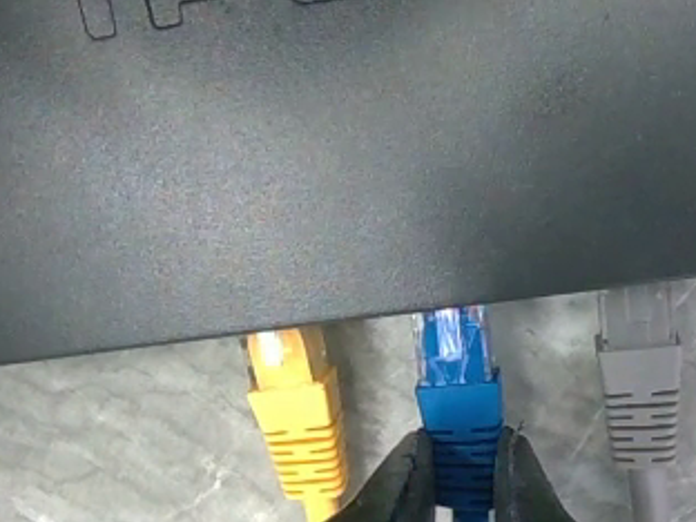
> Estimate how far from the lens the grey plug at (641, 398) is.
around 13.8 cm
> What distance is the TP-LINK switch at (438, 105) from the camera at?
around 12.1 cm
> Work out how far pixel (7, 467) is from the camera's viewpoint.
around 18.0 cm
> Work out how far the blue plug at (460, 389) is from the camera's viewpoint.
around 13.9 cm
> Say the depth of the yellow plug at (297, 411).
around 14.7 cm
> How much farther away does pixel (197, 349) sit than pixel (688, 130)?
around 5.1 cm
